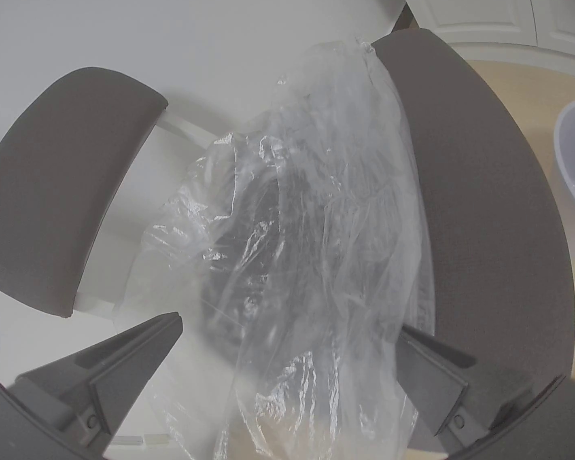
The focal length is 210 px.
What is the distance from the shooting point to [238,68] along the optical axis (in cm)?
43.9

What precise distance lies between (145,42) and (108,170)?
35.6 cm

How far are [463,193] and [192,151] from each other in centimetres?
53.1

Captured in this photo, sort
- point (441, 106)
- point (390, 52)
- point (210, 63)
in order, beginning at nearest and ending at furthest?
point (441, 106), point (390, 52), point (210, 63)

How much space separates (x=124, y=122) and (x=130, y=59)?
24.1cm

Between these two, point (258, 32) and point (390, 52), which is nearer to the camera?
point (390, 52)

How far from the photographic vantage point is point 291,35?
1.511 feet

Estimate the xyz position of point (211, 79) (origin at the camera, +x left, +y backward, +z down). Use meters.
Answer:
(0.183, -0.417, -0.368)

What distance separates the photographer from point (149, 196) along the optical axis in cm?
44.4

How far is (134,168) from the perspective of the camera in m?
0.402

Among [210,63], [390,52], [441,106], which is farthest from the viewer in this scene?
[210,63]

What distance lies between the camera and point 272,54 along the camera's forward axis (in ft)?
1.520

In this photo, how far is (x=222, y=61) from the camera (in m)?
0.409

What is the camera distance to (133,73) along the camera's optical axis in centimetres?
31.4

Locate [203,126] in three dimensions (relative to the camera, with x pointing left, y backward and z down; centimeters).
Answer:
(20.8, -45.9, -25.9)

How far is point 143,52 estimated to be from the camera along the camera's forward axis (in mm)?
304

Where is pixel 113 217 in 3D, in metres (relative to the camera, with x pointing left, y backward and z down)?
(0.422, -0.411, -0.024)

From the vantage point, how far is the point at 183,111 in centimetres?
41.6

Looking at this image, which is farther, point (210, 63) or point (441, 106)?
point (210, 63)

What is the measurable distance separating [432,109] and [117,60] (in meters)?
0.577

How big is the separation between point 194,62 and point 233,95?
0.129 m

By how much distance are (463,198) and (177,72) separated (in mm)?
566
